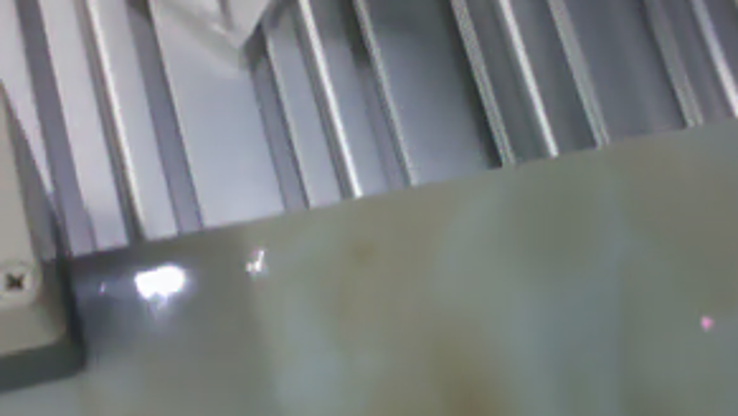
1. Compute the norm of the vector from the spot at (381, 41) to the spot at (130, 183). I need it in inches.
4.5
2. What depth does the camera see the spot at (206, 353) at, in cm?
40.1
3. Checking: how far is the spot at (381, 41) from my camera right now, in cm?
45.7
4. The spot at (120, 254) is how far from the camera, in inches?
16.2
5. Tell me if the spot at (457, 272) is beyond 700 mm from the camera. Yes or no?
No.
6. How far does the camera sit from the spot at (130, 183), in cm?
42.5
